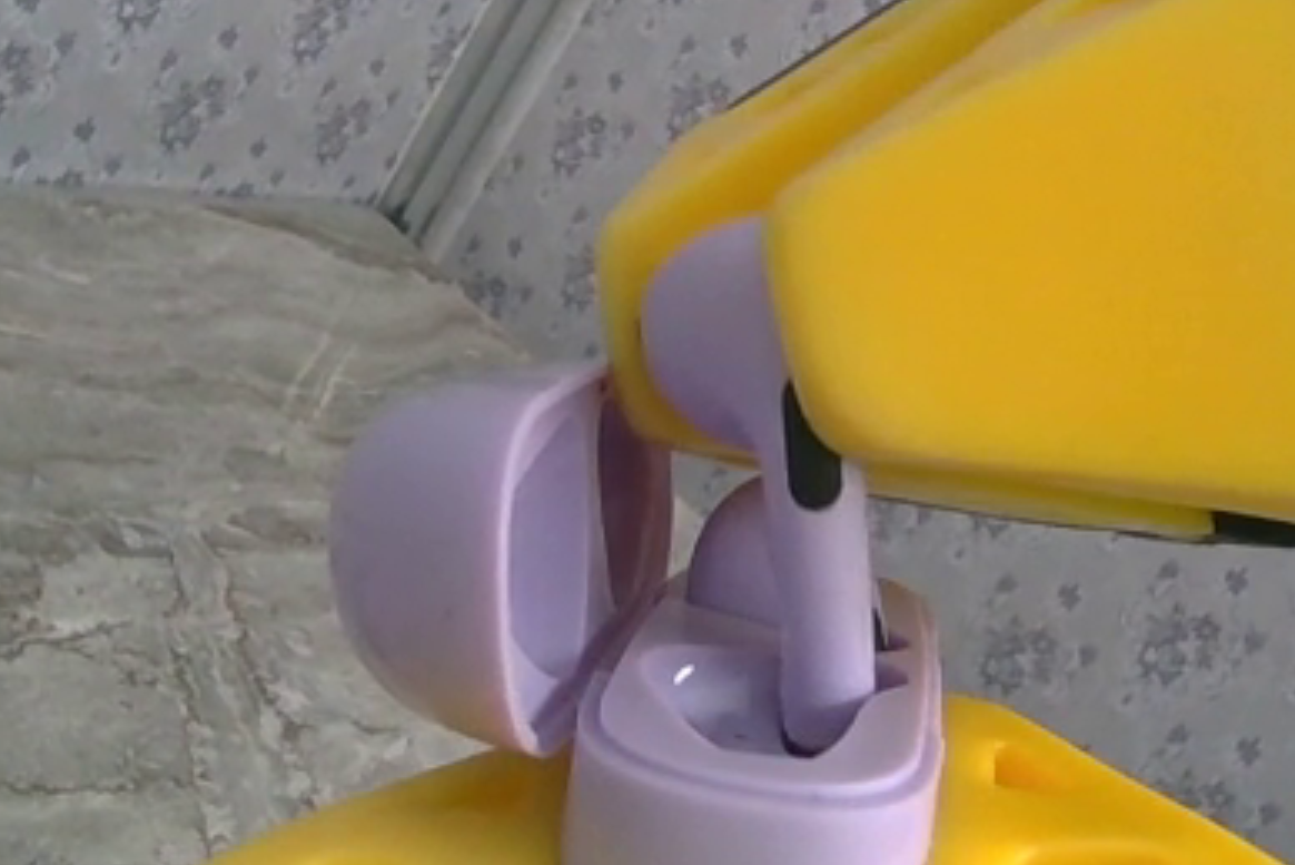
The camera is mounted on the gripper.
Prompt: Which of the lilac earbud at (712,345) or the lid at (498,509) could be slid right, as the camera sees it, without getting any closer to the other?
A. the lid B. the lilac earbud
Response: B

Prompt: For an observer opposite the camera and looking at it, does the lilac earbud at (712,345) appear to the right of the lid at (498,509)?
A. no B. yes
Response: A

